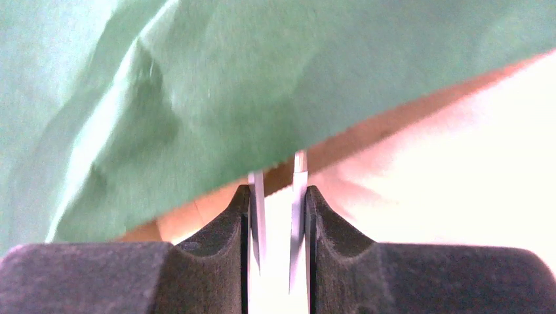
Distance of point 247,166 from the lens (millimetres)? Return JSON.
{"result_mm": 184}
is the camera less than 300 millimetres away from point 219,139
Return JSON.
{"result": true}
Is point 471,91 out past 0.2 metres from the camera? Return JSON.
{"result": false}
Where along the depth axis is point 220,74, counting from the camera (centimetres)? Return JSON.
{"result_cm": 18.1}
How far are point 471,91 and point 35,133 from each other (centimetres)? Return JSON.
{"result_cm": 34.5}
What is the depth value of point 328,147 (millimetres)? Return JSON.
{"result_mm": 165}
